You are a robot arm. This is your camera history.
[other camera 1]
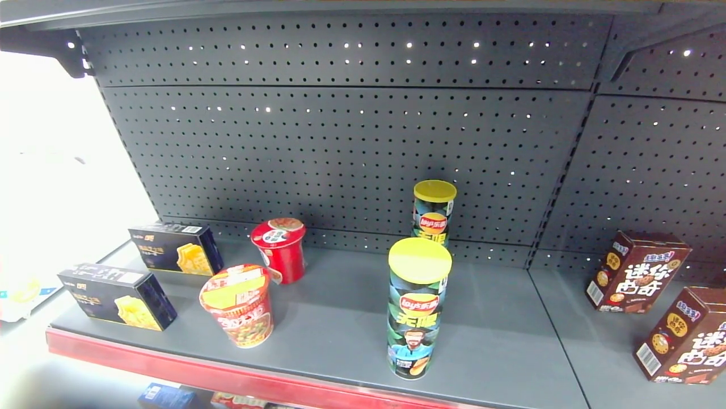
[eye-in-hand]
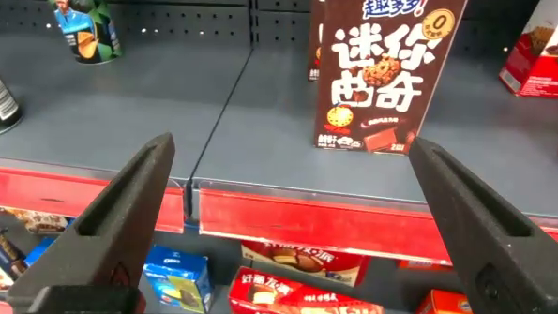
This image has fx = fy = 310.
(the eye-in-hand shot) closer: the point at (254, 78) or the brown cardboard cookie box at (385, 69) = brown cardboard cookie box at (385, 69)
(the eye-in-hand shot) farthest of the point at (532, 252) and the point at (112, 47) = point at (112, 47)
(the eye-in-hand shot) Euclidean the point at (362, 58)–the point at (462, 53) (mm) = 298
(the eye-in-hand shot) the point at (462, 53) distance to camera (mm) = 437
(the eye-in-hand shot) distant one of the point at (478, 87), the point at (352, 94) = point at (478, 87)
